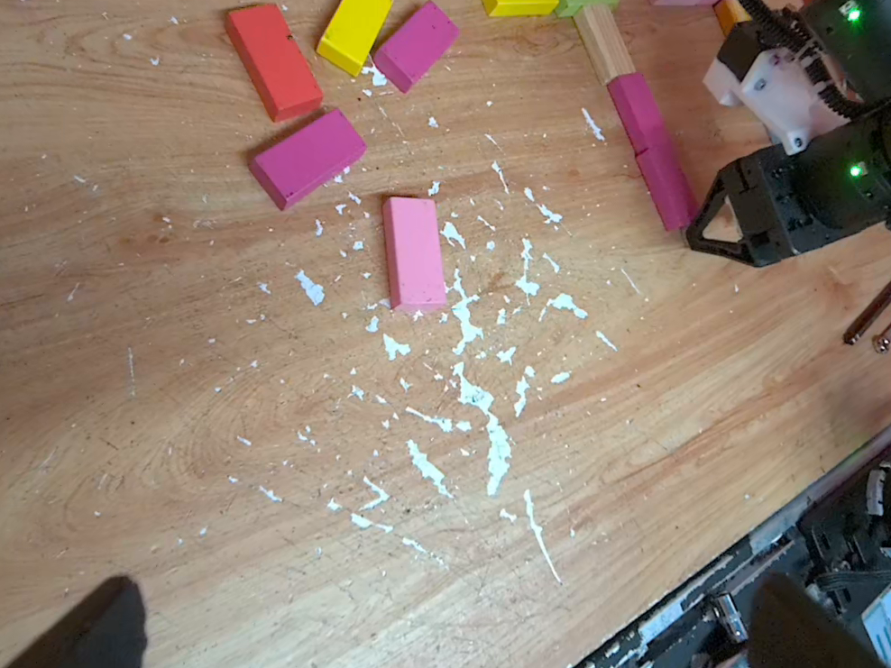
### How far would the fingers have to move in a straight line to touch the building blocks? Roughly is fine.
11 inches

